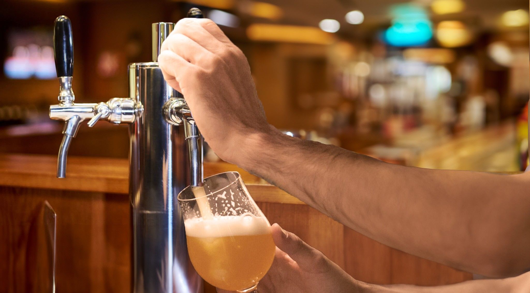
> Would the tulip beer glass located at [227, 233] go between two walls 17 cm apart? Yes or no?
Yes
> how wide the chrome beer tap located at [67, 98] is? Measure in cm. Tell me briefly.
9.7 cm, roughly.
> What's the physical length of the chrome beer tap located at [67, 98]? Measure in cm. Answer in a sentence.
It comes to about 18.1 cm.
